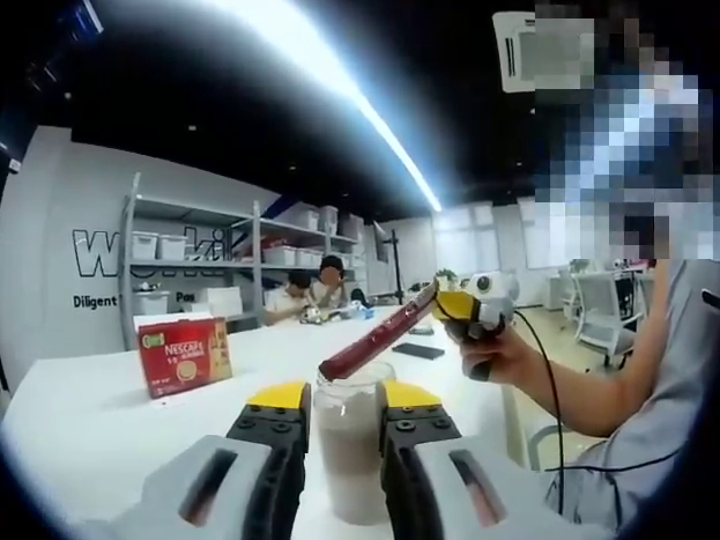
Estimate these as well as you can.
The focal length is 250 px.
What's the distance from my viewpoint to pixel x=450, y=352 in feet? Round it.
It's 2 feet away.
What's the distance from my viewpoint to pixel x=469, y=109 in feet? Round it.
It's 6 feet away.
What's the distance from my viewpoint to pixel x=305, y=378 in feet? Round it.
It's 2 feet away.
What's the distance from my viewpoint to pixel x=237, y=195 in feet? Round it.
It's 10 feet away.
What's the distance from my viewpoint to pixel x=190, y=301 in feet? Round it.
It's 7 feet away.
